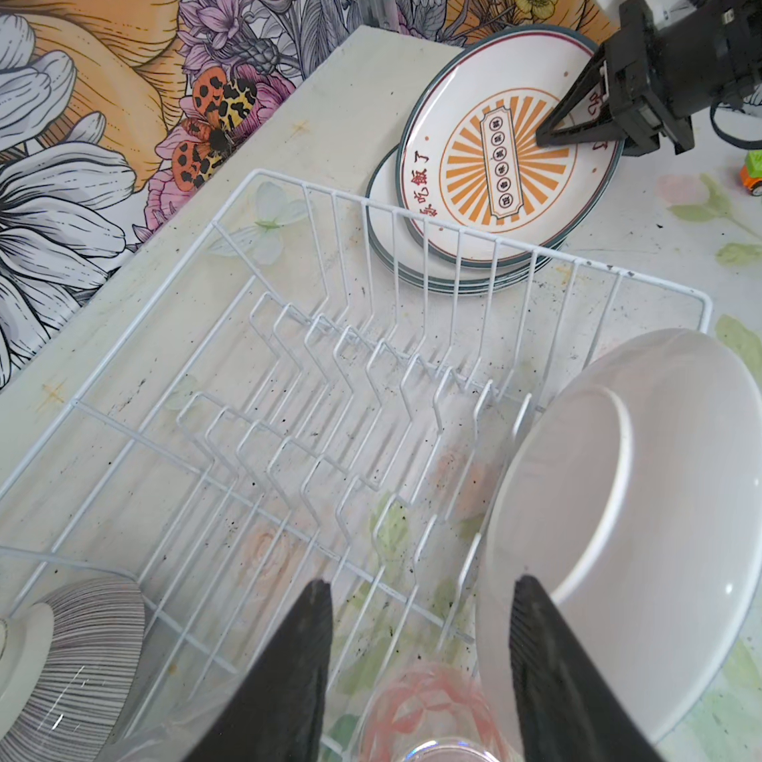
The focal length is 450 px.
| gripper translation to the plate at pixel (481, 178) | right by 5.8 cm, up by 3.4 cm and forward by 36.8 cm |
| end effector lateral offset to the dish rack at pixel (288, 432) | left by 10.7 cm |
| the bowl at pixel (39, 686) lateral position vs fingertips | left by 20.5 cm |
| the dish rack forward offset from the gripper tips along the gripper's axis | 24.5 cm |
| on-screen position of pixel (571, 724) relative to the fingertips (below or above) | below |
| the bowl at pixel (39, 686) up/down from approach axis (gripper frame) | down by 17.4 cm |
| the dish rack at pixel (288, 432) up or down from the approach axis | down |
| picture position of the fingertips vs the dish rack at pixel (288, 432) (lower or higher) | lower |
